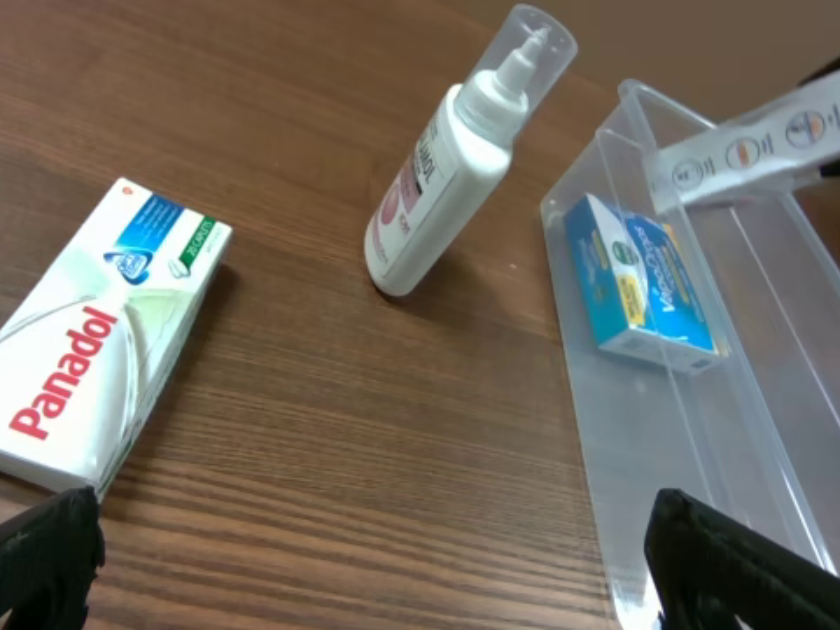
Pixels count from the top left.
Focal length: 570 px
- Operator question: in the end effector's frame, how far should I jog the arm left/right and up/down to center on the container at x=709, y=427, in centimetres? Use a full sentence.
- Move the gripper 13.6 cm to the right and 7.0 cm down.
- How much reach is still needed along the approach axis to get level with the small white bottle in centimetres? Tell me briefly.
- It's 16.6 cm.
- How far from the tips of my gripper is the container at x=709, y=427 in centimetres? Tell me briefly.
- That's about 19.2 cm.
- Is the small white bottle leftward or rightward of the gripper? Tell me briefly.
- That's right.
